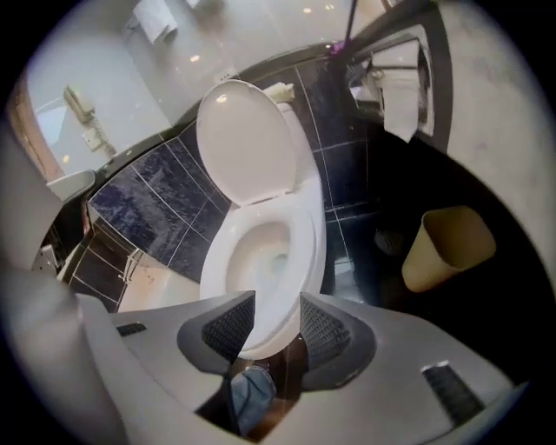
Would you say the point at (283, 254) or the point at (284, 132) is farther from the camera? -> The point at (283, 254), I'd say.
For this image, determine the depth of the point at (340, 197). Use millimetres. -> Its depth is about 771 mm.
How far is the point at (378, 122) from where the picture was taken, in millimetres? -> Depth: 416 mm.
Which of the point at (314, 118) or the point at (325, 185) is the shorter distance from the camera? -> The nearer one is the point at (314, 118).
